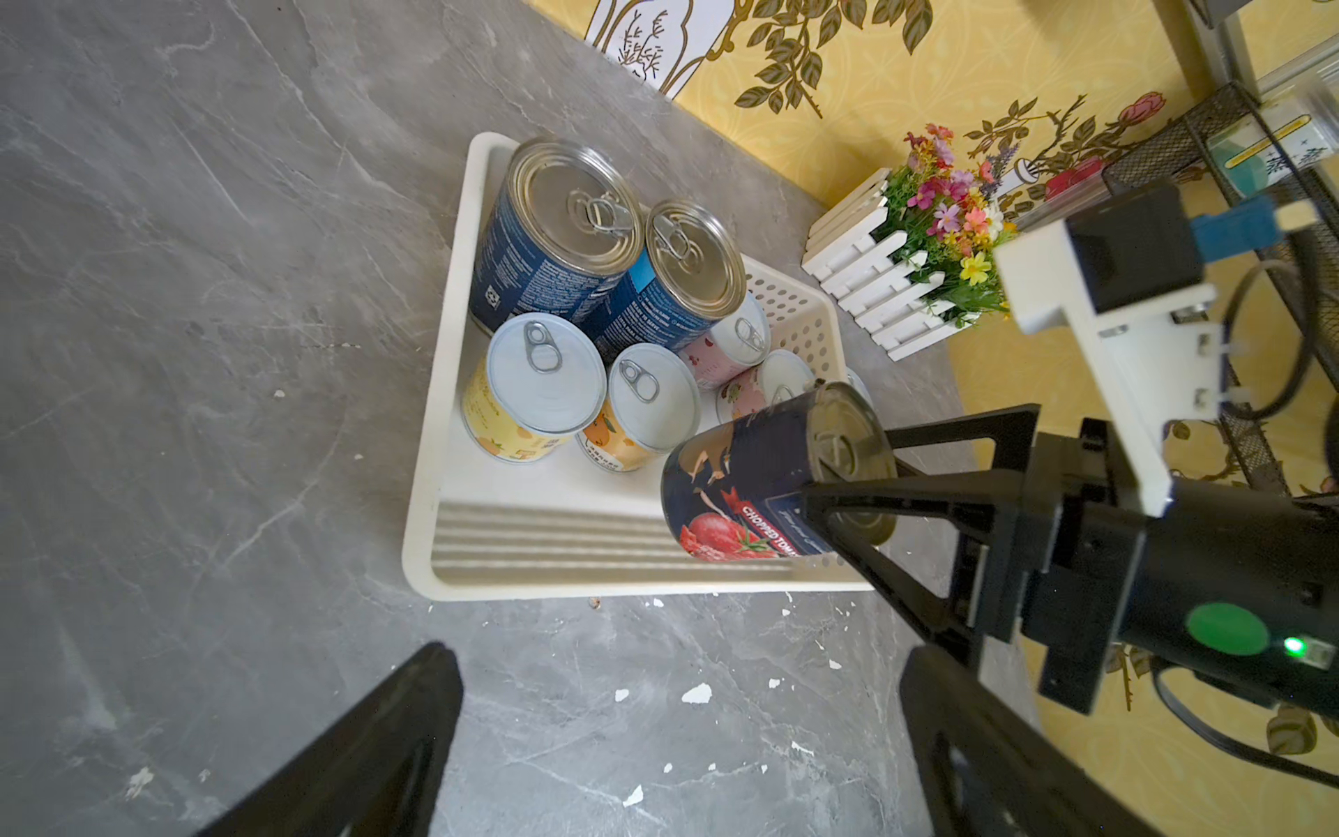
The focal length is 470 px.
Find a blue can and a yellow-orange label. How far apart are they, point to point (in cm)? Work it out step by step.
Blue can: pixel (560, 248), depth ≈ 25.9 cm
Yellow-orange label: pixel (518, 446), depth ≈ 28.8 cm
Gap across the image ≈ 11.0 cm
Depth gap = 28.8 − 25.9 = 2.9 cm
Total distance = √(gap across the image² + depth gap²) = √(11.0² + 2.9²) = 11.4 cm
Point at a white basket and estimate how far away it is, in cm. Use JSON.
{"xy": [551, 527], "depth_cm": 31.8}
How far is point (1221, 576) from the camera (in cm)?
13.2
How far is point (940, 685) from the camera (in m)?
0.082
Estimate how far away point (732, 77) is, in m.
0.569
